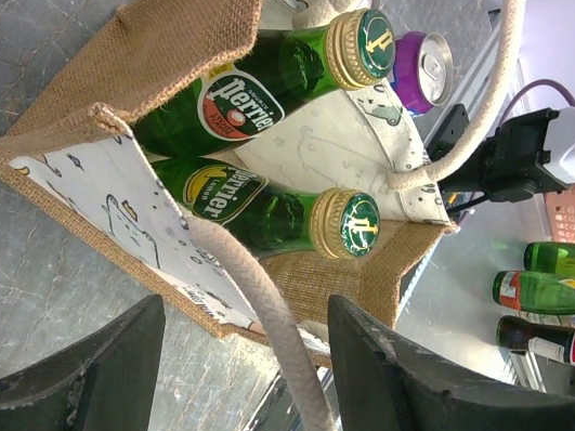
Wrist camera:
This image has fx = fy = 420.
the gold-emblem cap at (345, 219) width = 3 cm.
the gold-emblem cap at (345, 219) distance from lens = 15 cm.
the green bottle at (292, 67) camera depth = 18 cm.
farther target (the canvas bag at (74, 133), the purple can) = The purple can.
